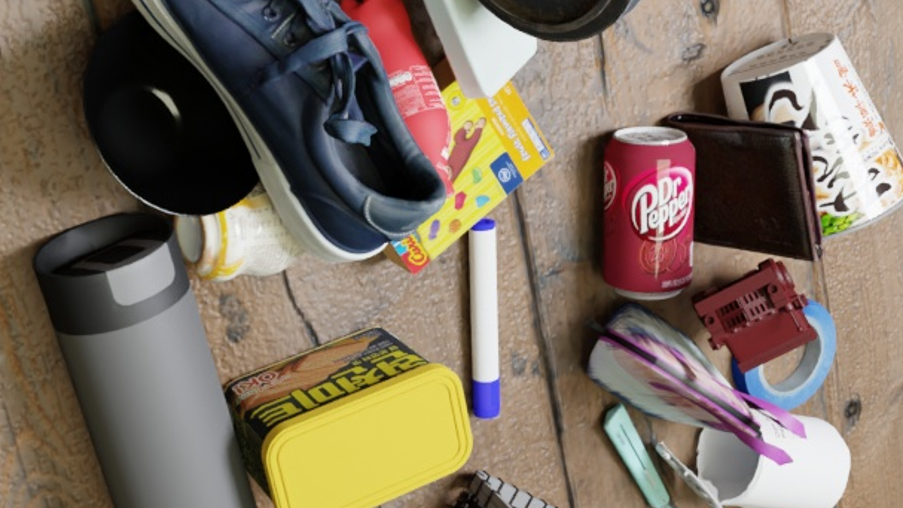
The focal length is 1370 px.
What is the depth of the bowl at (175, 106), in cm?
79.4
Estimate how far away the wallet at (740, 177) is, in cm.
96.8
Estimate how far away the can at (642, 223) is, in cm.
97.1
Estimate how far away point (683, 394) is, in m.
0.924
